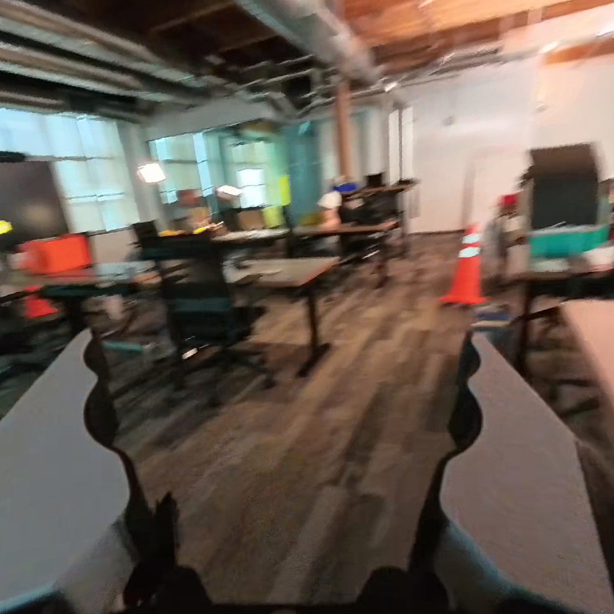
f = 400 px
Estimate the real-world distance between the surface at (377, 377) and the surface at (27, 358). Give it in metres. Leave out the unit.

3.09

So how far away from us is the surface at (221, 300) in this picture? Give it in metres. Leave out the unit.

2.29

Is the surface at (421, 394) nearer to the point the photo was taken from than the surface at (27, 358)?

yes

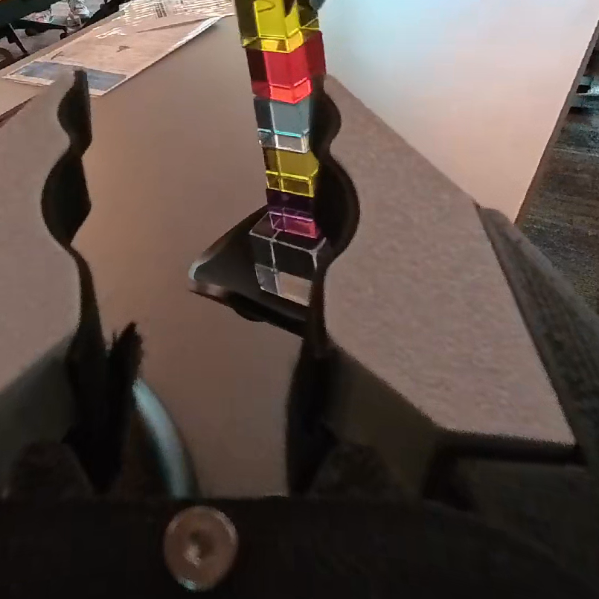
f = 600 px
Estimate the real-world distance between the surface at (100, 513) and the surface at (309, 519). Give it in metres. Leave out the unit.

0.02

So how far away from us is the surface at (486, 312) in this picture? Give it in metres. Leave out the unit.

0.08

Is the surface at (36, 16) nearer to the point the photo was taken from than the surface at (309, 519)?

no

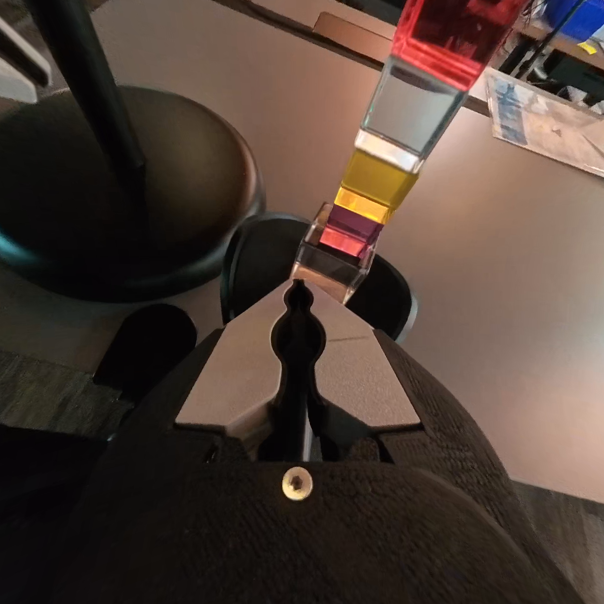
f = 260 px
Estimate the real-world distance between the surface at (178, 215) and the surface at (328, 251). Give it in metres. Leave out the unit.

0.16

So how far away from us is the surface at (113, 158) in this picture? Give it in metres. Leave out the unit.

0.22

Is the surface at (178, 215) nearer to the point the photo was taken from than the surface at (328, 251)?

no

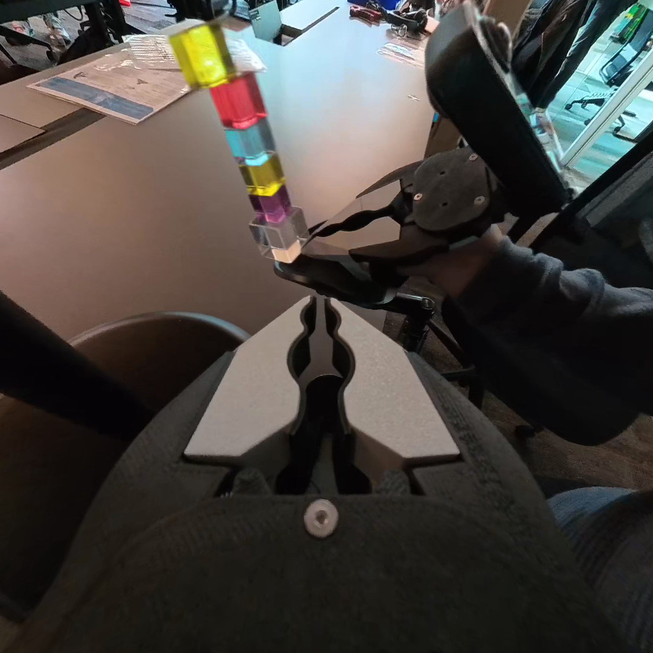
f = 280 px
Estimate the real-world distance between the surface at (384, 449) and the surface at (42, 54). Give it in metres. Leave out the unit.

3.79

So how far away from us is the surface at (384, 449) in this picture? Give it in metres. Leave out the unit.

0.07

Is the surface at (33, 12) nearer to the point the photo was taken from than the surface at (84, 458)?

no

